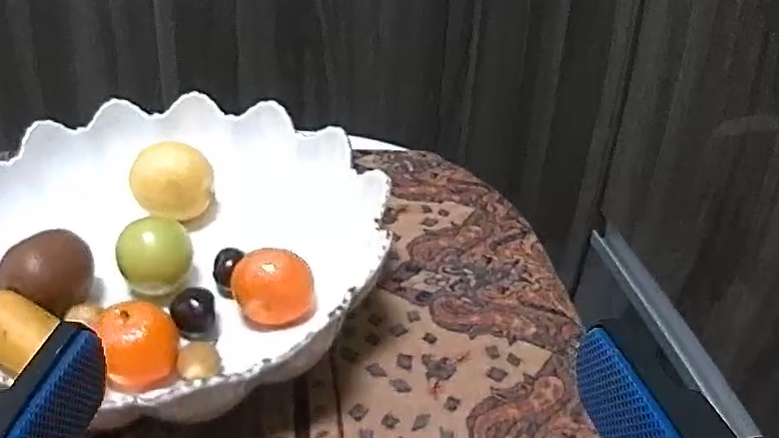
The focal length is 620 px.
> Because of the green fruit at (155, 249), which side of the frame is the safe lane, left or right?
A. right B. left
A
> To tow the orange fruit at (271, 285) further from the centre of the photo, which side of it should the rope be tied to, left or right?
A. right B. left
B
